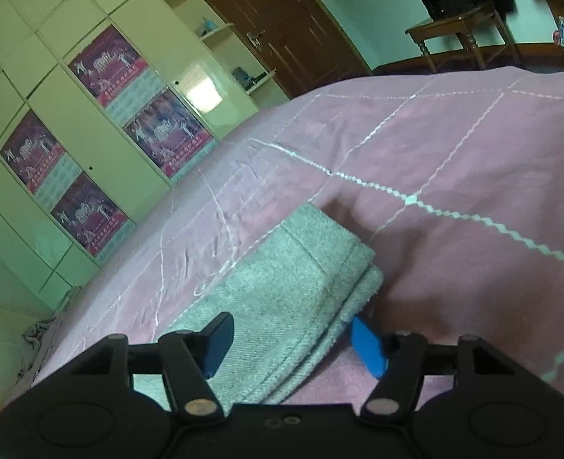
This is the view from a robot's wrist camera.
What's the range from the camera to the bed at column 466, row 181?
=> It's roughly 18.1 cm from the lens.
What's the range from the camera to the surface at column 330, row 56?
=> It's roughly 251.6 cm from the lens.
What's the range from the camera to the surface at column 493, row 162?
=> It's roughly 17.3 cm from the lens.
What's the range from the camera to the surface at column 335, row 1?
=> It's roughly 226.1 cm from the lens.
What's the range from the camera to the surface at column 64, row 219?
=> It's roughly 170.4 cm from the lens.
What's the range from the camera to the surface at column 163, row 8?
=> It's roughly 153.4 cm from the lens.
